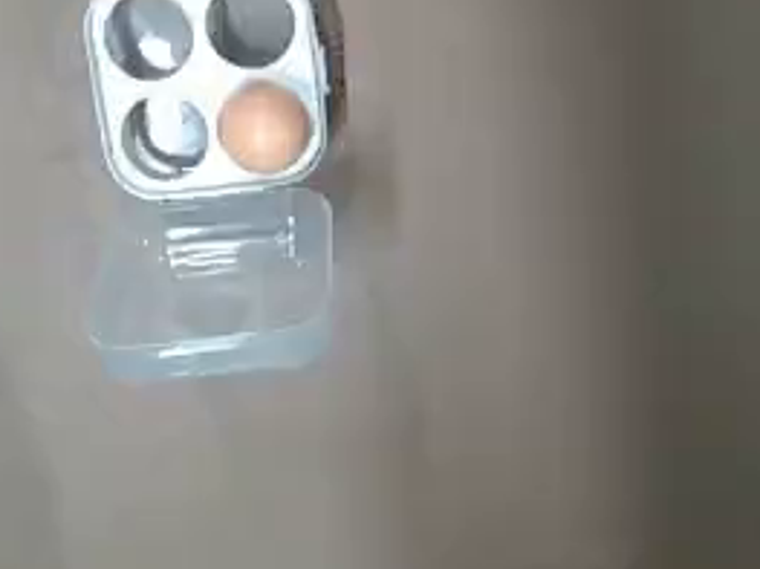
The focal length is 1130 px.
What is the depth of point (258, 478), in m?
0.59
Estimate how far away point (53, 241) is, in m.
0.56
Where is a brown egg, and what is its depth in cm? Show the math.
Position in the image: (267, 128)
Edge pixels: (233, 96), (296, 159)
Size in the image = √((296 - 233)² + (159 - 96)²) = 89 px
Actual size ≈ 4.0 cm
Distance from the camera = focal length × actual size / size in the image = 1130 × 4.0 / 89 = 50.8 cm
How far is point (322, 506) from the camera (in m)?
0.59
